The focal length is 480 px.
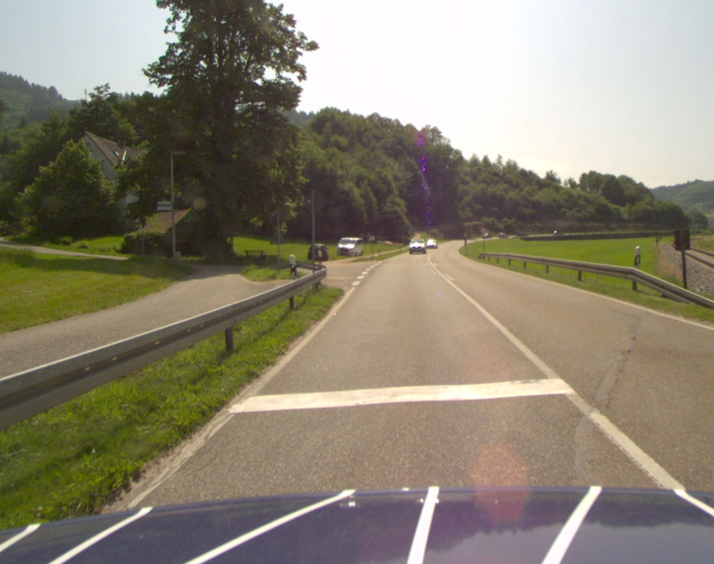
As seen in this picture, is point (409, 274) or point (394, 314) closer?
point (394, 314)

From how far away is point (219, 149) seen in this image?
4034cm

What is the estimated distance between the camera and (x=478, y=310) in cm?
1078

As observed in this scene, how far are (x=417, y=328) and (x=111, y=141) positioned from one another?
74.8m

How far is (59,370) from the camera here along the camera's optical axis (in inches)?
266

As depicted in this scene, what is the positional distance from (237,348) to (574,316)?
255 inches

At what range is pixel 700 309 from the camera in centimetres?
830

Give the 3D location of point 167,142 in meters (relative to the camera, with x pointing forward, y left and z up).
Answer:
(33.81, 12.20, 9.39)

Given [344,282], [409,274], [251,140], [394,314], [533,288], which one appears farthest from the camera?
[251,140]

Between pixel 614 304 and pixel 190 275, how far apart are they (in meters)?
21.1

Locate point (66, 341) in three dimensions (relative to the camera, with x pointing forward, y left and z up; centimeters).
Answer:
(875, 457, -92)

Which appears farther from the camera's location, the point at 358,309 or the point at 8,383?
the point at 358,309

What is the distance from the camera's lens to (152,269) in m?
24.3

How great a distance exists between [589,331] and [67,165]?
66.9 meters

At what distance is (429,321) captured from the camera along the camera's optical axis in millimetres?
9908

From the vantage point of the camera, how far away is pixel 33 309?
1177cm

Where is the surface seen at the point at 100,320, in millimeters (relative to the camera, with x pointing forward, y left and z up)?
(10952, 5121, -754)

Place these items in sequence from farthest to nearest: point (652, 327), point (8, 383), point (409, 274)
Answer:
1. point (409, 274)
2. point (652, 327)
3. point (8, 383)

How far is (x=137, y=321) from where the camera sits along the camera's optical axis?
10.8 meters

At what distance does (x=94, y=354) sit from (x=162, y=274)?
15233 millimetres

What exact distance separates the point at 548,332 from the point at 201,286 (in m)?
14.9

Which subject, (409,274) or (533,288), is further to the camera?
(409,274)

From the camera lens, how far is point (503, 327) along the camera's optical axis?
336 inches
